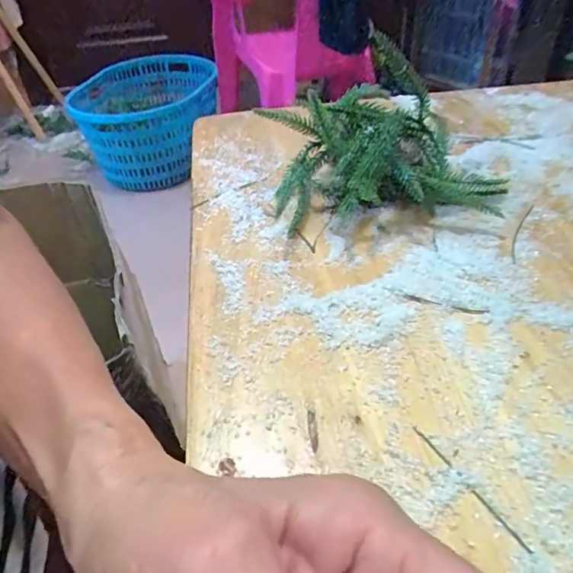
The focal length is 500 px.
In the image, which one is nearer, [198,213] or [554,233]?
[554,233]

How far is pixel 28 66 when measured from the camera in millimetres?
2300

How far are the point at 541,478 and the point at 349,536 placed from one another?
0.426ft

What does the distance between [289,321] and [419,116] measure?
178 mm

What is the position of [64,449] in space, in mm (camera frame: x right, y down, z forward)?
(-75, 55, 168)

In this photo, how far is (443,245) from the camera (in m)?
0.33

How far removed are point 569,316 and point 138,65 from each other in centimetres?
222.7

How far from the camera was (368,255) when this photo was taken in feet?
1.06

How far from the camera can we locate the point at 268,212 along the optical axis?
366 mm

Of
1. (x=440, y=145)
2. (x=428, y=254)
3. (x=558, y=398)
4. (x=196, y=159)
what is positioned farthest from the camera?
(x=196, y=159)

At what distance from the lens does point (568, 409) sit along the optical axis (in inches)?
9.07

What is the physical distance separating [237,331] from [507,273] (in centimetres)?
16.6

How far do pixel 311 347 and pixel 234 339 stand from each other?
0.04 m

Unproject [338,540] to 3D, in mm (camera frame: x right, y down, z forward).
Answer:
(12, 60, 118)

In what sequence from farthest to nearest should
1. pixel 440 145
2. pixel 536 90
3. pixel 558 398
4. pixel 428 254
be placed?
pixel 536 90, pixel 440 145, pixel 428 254, pixel 558 398

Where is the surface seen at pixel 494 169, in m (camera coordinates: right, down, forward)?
(0.165, -0.093, 0.396)

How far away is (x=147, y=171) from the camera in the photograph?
71.06 inches

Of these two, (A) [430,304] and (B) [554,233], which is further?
(B) [554,233]

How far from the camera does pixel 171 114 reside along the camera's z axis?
5.624 ft

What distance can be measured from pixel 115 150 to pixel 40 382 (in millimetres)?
1721

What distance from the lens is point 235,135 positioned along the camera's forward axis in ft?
1.54

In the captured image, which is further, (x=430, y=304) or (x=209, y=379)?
(x=430, y=304)

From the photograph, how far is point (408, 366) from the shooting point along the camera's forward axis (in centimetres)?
25.6
